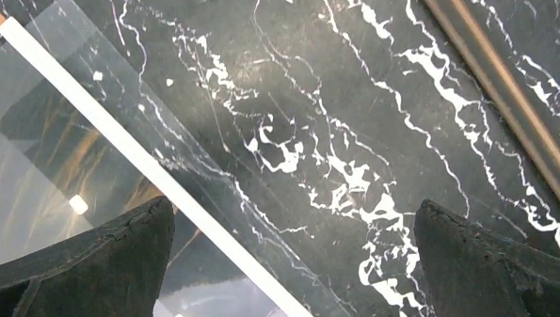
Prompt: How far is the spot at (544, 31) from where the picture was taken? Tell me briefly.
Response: Roughly 304 mm.

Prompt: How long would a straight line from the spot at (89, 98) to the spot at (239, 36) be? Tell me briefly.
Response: Around 112 mm, point to point.

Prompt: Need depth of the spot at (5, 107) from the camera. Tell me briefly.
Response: Estimated at 282 mm.

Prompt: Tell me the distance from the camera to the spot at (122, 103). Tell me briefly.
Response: 289 mm, roughly.

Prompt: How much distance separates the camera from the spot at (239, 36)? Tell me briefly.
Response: Maybe 290 mm.

